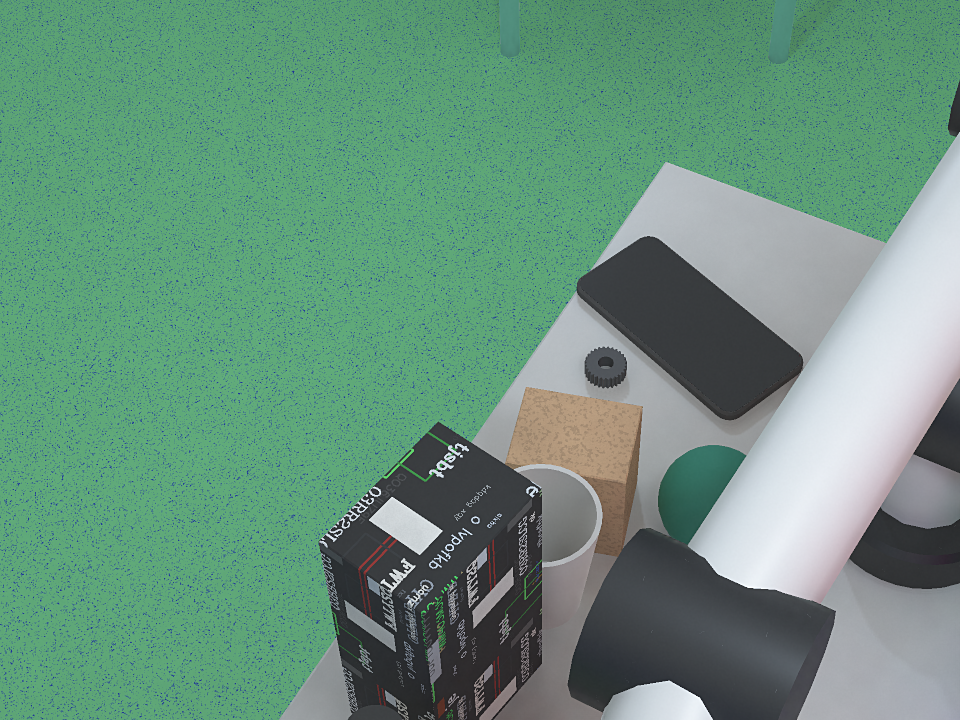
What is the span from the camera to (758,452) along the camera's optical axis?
77.2cm

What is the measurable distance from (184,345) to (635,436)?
1.23 meters

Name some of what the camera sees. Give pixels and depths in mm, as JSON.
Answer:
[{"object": "gear", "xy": [605, 360], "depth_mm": 1130}, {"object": "phone", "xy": [690, 327], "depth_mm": 1142}]

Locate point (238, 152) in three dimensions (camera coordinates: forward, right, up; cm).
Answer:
(235.1, -33.0, 28.3)

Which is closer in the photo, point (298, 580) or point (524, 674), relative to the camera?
point (524, 674)

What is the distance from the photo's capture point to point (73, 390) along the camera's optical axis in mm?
2104

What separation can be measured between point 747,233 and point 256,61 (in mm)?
1401

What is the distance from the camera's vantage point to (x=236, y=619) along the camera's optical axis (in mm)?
1898

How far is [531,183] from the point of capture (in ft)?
7.54

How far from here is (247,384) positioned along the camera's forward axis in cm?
210.2

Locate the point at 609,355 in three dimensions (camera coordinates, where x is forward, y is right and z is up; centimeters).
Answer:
(112.8, 8.5, 0.3)

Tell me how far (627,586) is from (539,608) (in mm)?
224

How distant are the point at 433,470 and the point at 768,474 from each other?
18.4 cm

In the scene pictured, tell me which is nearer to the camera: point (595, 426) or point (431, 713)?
point (431, 713)

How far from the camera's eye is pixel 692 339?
3.726 feet

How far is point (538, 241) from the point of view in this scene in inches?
87.93

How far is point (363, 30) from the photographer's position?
250.0 centimetres

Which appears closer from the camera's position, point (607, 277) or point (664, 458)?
point (664, 458)
